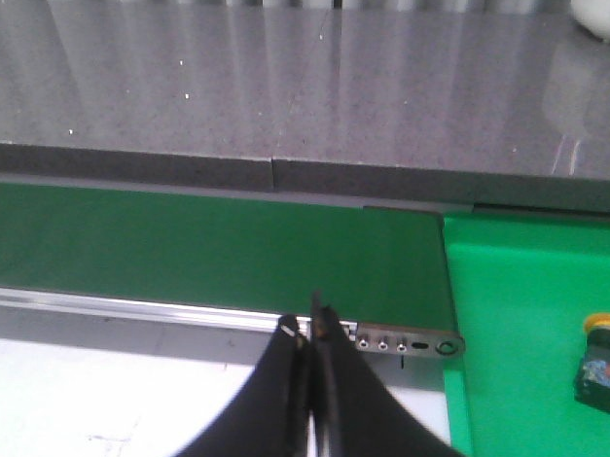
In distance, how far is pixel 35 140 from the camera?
1.801ft

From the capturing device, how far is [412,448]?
64 millimetres

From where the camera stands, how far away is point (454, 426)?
351mm

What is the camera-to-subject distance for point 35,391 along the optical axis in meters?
0.403

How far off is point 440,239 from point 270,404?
15.46 inches

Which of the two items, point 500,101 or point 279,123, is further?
point 500,101

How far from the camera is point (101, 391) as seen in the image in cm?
40.4

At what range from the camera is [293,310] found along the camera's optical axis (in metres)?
0.381

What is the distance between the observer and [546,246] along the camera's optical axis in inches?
20.91

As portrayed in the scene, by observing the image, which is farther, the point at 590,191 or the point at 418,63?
the point at 418,63

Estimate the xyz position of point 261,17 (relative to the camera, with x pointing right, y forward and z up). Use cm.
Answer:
(-8.8, 96.0, 42.6)

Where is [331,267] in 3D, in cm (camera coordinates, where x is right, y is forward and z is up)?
(2.3, 41.9, -3.4)

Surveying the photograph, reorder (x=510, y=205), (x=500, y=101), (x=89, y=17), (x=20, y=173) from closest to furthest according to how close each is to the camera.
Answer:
(x=510, y=205) < (x=20, y=173) < (x=500, y=101) < (x=89, y=17)

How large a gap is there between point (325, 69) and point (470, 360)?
482 millimetres

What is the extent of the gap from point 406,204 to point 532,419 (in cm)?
24.0

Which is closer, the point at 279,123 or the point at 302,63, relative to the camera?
the point at 279,123

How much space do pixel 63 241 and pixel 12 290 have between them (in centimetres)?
6.5

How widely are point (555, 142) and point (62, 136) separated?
0.561 metres

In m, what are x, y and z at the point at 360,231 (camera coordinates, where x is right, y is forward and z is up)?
(0.053, 0.454, -0.003)

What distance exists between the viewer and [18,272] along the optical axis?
0.417 m

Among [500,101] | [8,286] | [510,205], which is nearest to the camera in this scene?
[8,286]

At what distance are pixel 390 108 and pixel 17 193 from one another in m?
0.445

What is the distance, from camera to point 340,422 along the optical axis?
71mm
